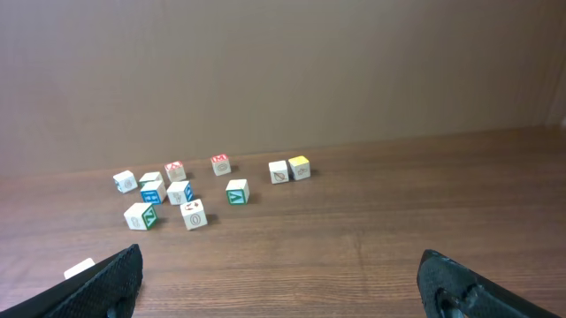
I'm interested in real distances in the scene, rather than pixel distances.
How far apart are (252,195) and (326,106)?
245 mm

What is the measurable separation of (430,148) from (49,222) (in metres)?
0.707

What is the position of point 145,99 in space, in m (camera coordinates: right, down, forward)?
(-0.280, -0.123, 0.594)

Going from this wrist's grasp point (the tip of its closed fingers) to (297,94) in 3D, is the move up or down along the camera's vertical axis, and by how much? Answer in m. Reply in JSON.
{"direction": "up", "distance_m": 0.165}

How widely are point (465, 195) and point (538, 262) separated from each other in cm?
12.7

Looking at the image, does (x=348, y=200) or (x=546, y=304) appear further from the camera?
(x=348, y=200)

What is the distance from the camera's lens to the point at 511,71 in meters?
0.547

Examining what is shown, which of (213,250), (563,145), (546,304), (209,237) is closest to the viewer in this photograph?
(546,304)

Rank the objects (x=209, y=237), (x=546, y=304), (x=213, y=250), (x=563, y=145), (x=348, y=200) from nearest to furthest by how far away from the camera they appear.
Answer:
1. (x=546, y=304)
2. (x=213, y=250)
3. (x=209, y=237)
4. (x=348, y=200)
5. (x=563, y=145)

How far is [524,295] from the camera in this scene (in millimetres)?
266

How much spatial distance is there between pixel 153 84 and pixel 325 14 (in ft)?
1.188

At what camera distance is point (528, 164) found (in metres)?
0.461

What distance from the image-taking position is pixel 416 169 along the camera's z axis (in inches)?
19.47

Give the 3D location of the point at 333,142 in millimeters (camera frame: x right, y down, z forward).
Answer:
(117, -34, 626)

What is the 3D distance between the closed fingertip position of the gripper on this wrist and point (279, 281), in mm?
245

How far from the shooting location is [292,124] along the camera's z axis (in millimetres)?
609

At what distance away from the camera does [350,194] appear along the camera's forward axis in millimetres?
450

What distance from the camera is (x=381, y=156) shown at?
0.551m

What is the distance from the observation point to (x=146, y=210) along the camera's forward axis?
43.1 centimetres

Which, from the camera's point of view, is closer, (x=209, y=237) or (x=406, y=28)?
(x=209, y=237)

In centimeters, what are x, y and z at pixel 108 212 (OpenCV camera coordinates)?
(-29.7, 9.4, 49.3)

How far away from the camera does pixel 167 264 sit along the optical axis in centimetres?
36.2

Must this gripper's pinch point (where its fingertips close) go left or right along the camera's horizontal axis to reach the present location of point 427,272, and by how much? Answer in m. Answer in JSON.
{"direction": "right", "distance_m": 0.046}

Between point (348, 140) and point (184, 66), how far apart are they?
0.370 meters

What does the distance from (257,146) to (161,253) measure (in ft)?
1.034

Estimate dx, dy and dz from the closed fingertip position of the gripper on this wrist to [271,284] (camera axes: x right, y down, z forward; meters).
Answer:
(-0.010, 0.105, 0.220)

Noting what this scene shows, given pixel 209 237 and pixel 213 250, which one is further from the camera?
pixel 209 237
